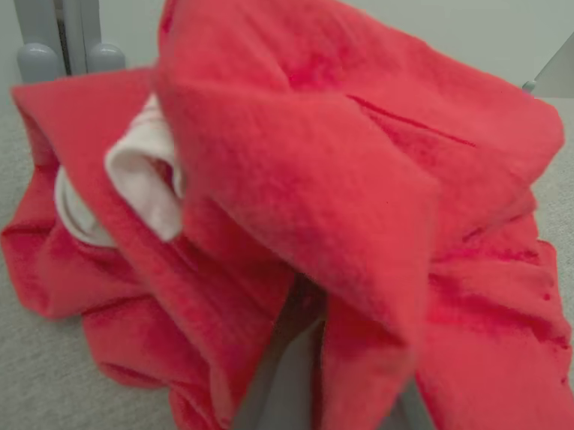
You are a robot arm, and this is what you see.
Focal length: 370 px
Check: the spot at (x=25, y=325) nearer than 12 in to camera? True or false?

true

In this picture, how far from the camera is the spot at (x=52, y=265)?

126 mm

